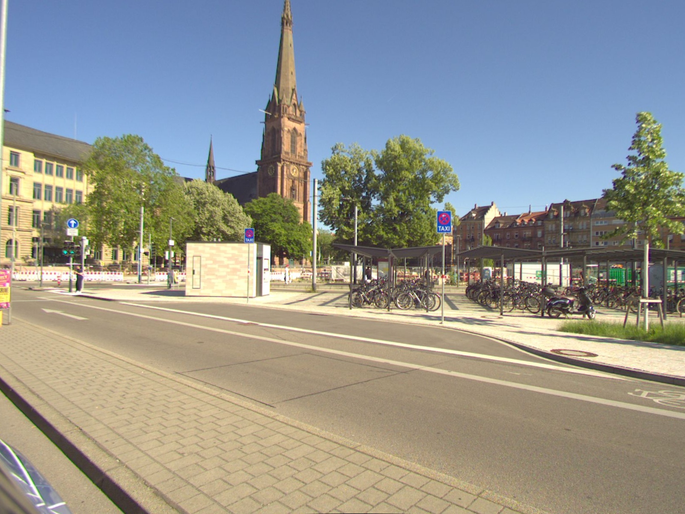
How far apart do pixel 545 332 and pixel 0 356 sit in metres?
11.5

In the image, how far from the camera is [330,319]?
13.4 m

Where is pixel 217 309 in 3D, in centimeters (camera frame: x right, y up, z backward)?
(-483, -199, -1680)

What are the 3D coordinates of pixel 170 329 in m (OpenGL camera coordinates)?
(-4.39, -1.80, -11.11)

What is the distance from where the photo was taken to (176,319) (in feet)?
44.2

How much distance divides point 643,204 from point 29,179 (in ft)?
271

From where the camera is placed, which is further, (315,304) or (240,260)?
(240,260)

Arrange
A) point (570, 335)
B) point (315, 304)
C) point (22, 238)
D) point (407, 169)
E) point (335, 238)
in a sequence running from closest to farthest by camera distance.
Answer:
1. point (570, 335)
2. point (315, 304)
3. point (407, 169)
4. point (335, 238)
5. point (22, 238)

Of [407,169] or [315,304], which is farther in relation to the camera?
[407,169]

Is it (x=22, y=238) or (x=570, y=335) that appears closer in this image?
(x=570, y=335)

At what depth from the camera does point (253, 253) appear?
2240 cm

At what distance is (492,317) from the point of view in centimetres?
1513

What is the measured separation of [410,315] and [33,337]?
11165 mm

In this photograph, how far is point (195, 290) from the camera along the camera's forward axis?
2269cm

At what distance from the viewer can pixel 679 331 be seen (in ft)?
33.2

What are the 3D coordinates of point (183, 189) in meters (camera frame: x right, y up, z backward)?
(-26.76, 11.18, -73.50)

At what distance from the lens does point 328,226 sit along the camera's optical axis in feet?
206

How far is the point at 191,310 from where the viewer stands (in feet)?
53.7

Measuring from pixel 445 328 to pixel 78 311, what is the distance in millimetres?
13100

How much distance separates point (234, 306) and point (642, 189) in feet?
48.0

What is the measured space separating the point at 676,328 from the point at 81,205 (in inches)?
2809

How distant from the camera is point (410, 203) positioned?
191ft

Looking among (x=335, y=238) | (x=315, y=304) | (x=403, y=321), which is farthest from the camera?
(x=335, y=238)
